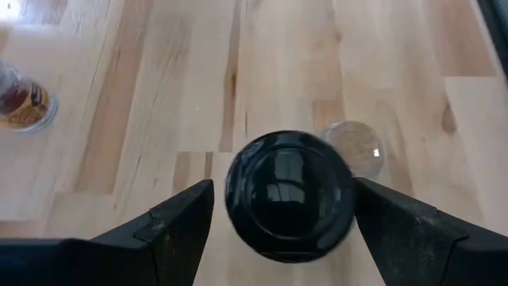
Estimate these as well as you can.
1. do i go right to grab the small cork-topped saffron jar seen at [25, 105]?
No.
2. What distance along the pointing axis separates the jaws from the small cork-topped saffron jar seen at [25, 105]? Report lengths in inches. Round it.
Approximately 4 inches.
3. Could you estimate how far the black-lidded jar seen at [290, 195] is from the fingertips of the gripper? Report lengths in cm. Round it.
Approximately 2 centimeters.
